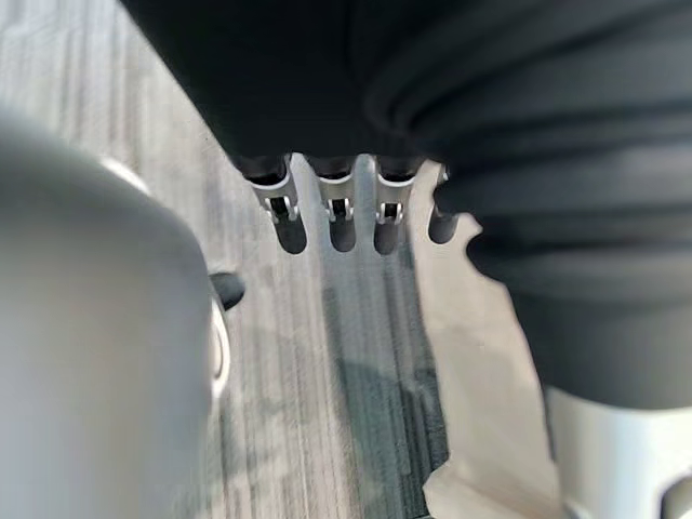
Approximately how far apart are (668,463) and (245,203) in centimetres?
55.8

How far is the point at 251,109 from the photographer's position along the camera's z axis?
7.5 centimetres

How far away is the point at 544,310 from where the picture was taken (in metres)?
0.064

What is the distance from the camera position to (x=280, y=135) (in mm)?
84

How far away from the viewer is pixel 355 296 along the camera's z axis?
25.58 inches

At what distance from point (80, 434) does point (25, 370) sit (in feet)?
0.134

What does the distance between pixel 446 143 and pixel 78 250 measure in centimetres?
19.9

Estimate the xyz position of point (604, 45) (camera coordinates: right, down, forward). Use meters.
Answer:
(0.033, -0.029, 0.043)

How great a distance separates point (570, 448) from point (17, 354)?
199 mm

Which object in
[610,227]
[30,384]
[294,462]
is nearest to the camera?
[610,227]

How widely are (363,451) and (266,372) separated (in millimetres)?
238

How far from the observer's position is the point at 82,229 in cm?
18.0

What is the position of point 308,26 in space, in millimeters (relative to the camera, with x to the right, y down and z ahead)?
(-8, -40, 54)

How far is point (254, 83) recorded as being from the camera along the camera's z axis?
68 millimetres

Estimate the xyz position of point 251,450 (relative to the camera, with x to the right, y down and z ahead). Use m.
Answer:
(-0.175, 0.305, 0.553)

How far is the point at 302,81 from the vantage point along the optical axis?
6.6 cm

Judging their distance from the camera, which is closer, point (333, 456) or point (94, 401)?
point (94, 401)

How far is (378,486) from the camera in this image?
613mm

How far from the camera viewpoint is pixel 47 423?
14.1cm

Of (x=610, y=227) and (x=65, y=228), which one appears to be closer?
(x=610, y=227)

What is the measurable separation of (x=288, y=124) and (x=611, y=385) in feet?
0.286

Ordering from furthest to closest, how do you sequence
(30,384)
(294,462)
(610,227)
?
(294,462)
(30,384)
(610,227)

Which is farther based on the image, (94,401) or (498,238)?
(94,401)
